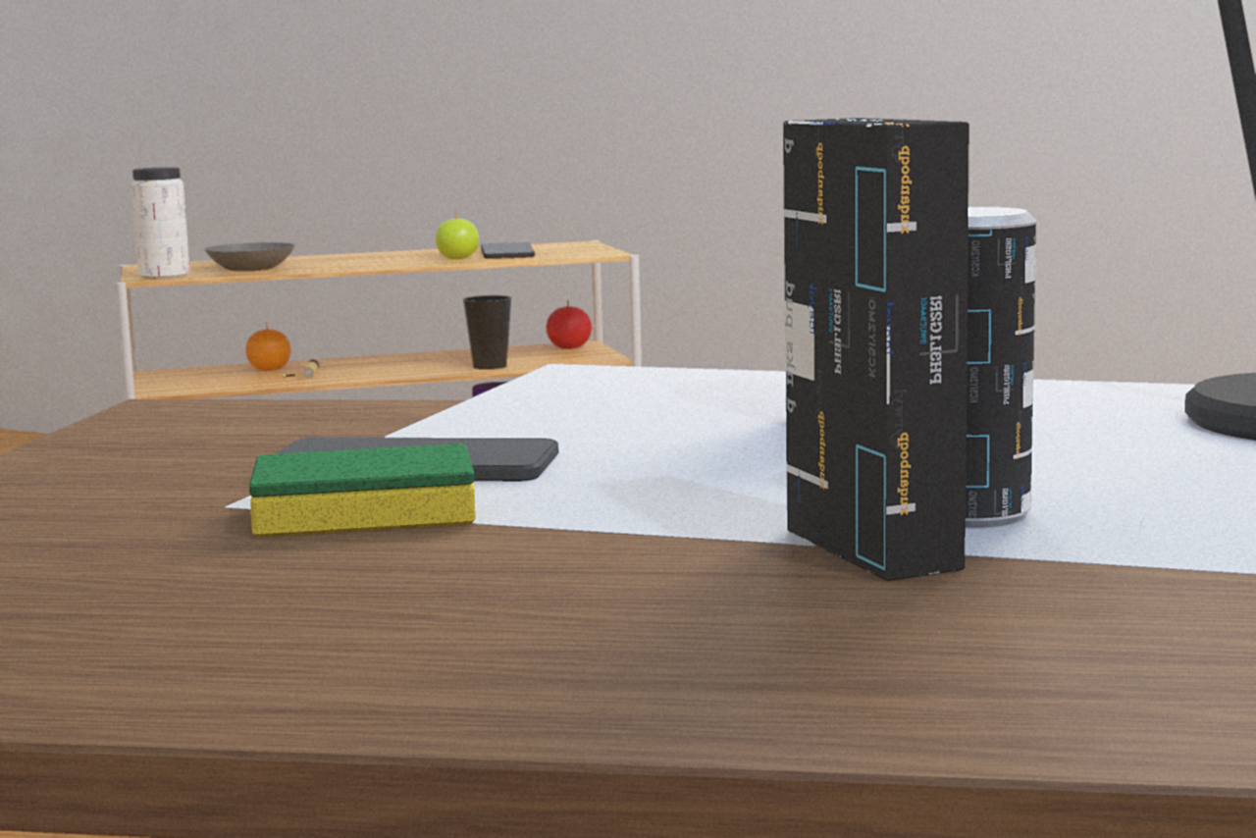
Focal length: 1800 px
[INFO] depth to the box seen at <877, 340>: 686 mm
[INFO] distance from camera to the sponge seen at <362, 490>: 793 mm
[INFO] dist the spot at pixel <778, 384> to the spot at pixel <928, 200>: 458 mm
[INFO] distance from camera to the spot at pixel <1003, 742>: 534 mm
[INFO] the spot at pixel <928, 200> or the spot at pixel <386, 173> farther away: The spot at pixel <386, 173>
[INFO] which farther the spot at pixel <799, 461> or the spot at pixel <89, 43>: The spot at pixel <89, 43>
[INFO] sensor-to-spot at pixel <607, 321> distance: 4391 mm
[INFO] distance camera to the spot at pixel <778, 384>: 1130 mm
